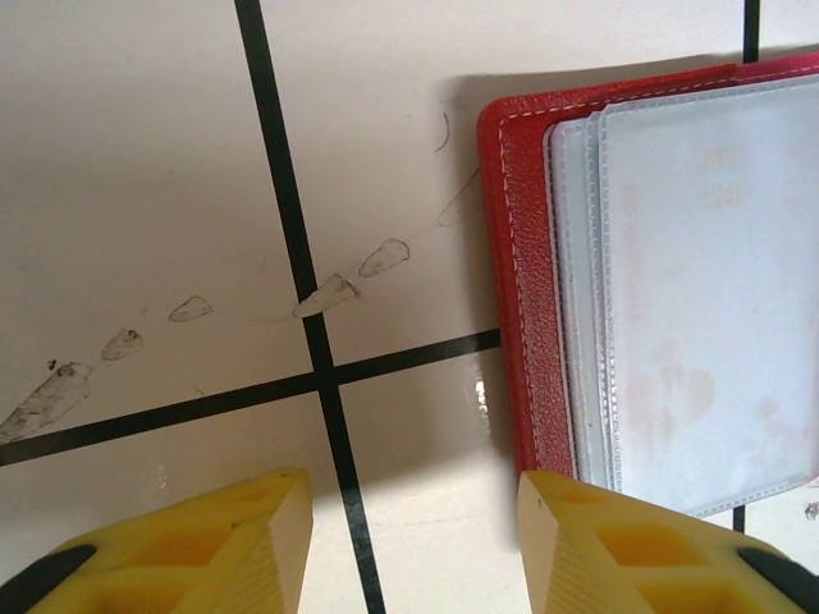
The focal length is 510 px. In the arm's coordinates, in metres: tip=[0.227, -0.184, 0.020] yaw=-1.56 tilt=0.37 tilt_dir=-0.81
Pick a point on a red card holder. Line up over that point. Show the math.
Red card holder: at (513, 124)
Where the gripper would land: (396, 459)
Error right in the image ≈ 0.020 m
Error up in the image ≈ 0.067 m
Image right, in the arm's axes = (cos(yaw), sin(yaw)) = (cos(-1.56), sin(-1.56)) = (0.011, -1.000)
Image up, in the arm's axes = (-sin(yaw), cos(yaw)) = (1.000, 0.011)
Move = error right · image right + error up · image up = 0.020 · (0.011, -1.000) + 0.067 · (1.000, 0.011) = (0.067, -0.019) m
New position = tip + move = (0.227, -0.184) + (0.067, -0.019) = (0.294, -0.203) m
Distance to move = √(0.067² + (-0.019)²) = 0.070 m
Lined up before moving (within 0.02 m)? 0.070 ≥ 0.02, so no
